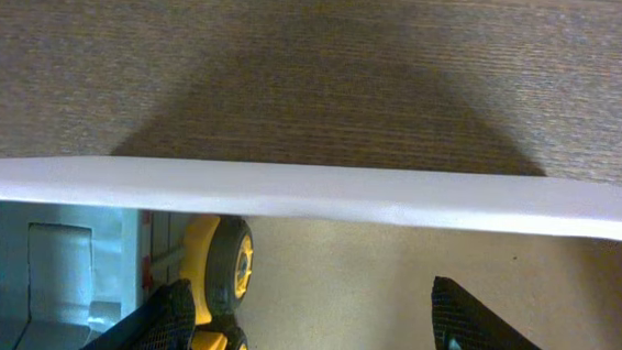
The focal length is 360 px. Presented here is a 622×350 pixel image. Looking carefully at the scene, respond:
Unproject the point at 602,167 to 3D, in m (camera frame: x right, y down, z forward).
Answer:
(0.117, -0.003, 0.144)

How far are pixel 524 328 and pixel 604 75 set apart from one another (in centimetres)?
10.7

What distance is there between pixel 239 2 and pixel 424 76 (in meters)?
0.08

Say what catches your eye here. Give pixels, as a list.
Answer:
- truck (217, 269)

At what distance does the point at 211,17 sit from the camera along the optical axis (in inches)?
5.70

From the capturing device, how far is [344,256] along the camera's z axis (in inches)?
5.87

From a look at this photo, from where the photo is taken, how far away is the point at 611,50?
0.460 feet

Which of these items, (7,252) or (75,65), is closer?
(7,252)

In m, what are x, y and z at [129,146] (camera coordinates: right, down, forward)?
(-0.078, -0.012, 0.150)

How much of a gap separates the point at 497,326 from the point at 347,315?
8.9 cm

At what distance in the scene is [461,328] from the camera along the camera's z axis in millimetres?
78

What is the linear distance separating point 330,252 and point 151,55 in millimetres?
111

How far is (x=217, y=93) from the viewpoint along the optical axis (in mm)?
147

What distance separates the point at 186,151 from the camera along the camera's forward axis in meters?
0.15

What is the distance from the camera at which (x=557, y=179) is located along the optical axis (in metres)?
0.14

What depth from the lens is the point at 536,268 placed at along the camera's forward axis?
147mm

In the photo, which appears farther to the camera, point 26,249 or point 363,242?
point 363,242
